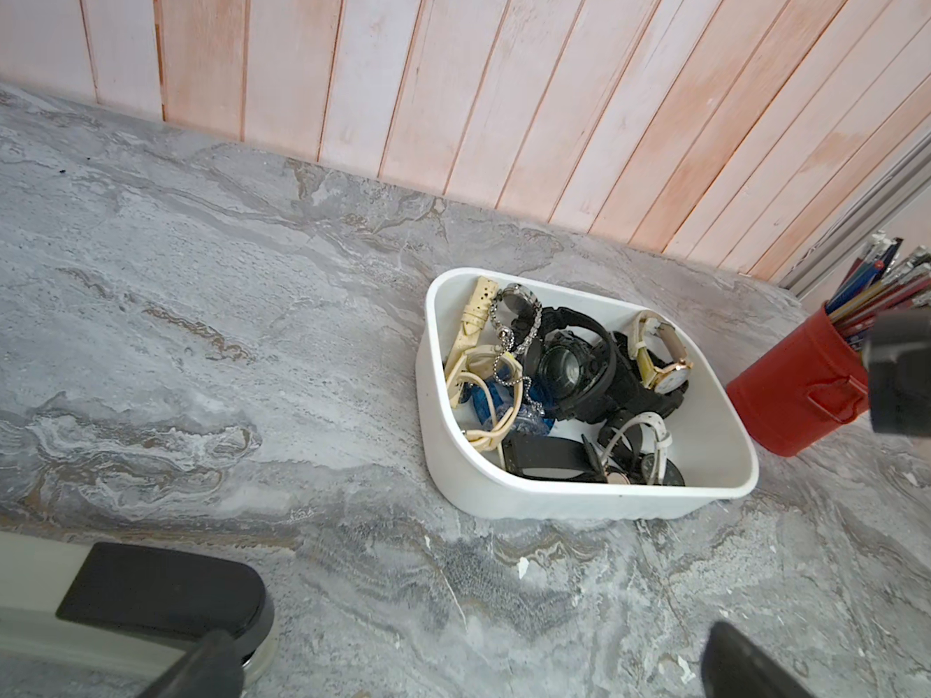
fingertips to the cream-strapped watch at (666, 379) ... 29.8 cm
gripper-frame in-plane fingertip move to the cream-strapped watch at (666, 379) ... right: 14.6 cm / down: 6.9 cm
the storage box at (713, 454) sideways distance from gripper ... right: 18.3 cm
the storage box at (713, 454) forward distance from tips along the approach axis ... 23.0 cm
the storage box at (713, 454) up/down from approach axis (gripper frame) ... down: 11.8 cm
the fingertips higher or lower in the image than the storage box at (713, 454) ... lower
